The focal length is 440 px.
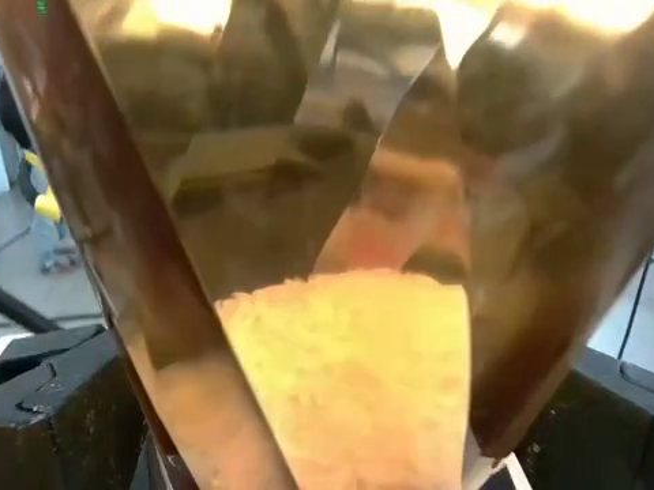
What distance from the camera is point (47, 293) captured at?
2.908 m

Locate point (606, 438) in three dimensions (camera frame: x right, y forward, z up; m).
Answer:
(0.043, 0.072, -0.030)

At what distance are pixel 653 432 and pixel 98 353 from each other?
0.282 feet

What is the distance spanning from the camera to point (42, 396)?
0.193 feet

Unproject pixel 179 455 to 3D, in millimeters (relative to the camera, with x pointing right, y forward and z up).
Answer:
(-23, 65, -32)

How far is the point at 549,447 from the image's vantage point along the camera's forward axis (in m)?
0.084

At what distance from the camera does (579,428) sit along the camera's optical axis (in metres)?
0.077

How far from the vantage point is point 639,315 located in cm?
257.2

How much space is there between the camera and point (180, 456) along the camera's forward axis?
0.065 m

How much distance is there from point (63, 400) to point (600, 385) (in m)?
0.082

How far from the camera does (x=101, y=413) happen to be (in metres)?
0.070

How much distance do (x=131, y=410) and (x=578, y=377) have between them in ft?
0.261

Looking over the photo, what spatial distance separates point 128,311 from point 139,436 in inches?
1.65

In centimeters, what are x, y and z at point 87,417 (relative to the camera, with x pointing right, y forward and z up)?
(-3.8, 6.6, -2.7)

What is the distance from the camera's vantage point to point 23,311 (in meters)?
0.536

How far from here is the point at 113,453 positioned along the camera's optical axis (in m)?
0.075
